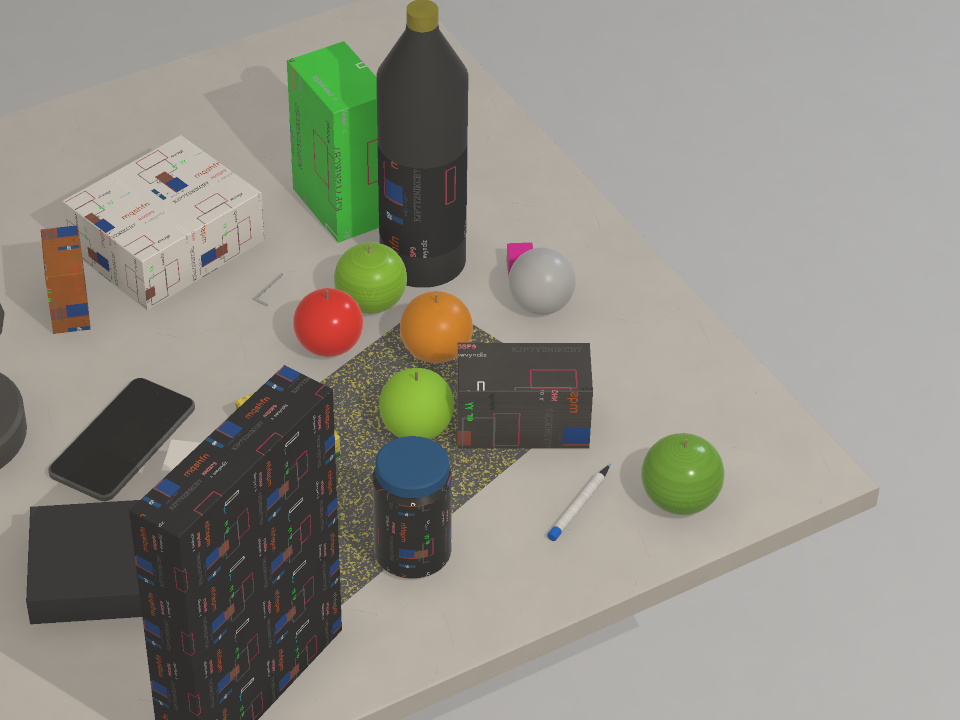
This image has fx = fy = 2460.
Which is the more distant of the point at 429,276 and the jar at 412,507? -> point at 429,276
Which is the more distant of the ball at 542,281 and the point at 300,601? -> ball at 542,281
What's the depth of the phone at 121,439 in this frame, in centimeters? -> 230
